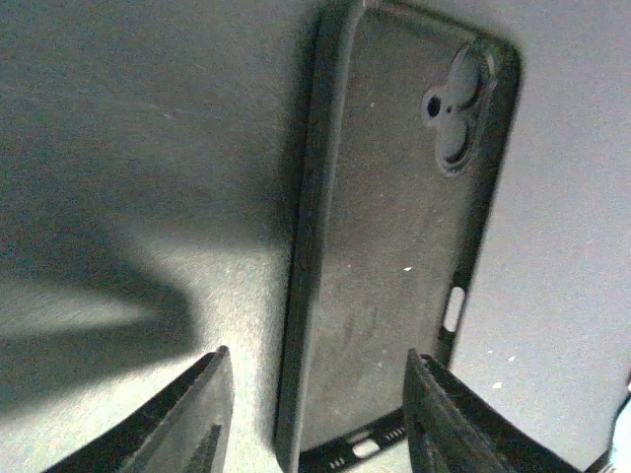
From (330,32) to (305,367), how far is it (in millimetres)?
91

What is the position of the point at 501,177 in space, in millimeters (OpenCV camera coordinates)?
(73, -25, 154)

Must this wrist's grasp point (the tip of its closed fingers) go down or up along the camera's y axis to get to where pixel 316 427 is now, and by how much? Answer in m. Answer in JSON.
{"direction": "down", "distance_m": 0.034}

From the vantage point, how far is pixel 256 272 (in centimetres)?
10.2

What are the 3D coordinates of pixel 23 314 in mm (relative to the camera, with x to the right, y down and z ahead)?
(-57, 15, 74)

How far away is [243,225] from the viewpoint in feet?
0.313

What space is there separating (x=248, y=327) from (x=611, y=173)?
225mm

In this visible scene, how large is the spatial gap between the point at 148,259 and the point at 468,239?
0.119m

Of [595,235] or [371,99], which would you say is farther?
[595,235]

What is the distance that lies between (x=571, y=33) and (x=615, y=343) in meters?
0.327

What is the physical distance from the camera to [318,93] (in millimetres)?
92

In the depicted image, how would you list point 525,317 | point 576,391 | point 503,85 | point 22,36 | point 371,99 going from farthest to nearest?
point 576,391 > point 525,317 > point 503,85 > point 371,99 > point 22,36

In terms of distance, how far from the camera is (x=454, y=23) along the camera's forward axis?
0.111m

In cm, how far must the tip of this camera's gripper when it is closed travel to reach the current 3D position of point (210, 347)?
3.0

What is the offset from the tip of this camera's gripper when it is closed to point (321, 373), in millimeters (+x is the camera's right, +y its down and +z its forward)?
(1, 12, 35)

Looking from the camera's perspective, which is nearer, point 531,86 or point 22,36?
point 22,36

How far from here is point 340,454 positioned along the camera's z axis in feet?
0.469

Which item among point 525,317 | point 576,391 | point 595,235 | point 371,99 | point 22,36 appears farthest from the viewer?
point 576,391

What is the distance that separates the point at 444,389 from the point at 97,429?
0.263 ft

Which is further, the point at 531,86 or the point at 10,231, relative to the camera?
the point at 531,86

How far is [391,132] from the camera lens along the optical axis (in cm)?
11.3

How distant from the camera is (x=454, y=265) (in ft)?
0.505

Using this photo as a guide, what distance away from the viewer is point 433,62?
11.3 centimetres

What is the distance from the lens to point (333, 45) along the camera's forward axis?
88 mm

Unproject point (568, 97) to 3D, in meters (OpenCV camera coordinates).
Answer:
(0.107, -0.061, 0.163)

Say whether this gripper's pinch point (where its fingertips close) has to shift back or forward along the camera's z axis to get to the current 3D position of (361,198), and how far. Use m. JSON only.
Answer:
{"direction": "forward", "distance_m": 0.019}
